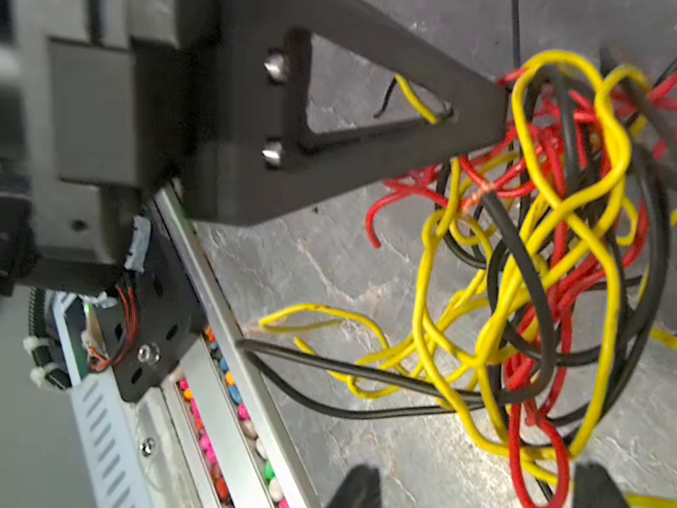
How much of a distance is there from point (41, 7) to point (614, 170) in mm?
124

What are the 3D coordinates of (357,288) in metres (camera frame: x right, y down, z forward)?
(0.013, 0.016, 0.309)

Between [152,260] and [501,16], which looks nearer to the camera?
[501,16]

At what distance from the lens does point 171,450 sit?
14.65 inches

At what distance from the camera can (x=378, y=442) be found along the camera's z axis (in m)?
0.281

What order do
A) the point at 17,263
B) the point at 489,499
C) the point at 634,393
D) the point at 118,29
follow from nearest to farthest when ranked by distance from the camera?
1. the point at 118,29
2. the point at 634,393
3. the point at 489,499
4. the point at 17,263

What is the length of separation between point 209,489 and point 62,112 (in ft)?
0.889

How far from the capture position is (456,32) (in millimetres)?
300

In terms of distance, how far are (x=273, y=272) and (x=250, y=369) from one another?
0.052 meters

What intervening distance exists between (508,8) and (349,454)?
23.2 centimetres

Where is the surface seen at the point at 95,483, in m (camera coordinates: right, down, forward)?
(-0.141, 0.128, 0.409)

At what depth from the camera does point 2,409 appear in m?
0.499

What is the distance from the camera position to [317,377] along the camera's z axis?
1.030 ft

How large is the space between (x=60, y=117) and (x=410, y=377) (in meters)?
0.185

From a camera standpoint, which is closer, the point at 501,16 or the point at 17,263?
the point at 501,16

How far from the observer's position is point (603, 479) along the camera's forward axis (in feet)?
0.274

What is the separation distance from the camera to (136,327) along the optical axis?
1.330 feet

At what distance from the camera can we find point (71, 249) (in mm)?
136

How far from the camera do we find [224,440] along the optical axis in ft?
1.154

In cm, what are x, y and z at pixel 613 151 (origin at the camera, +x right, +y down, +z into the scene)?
(6.7, -2.3, 12.3)

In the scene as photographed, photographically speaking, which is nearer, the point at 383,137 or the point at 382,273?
the point at 383,137

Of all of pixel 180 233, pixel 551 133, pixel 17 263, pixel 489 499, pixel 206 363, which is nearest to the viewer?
pixel 551 133

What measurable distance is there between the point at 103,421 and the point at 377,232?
0.227m
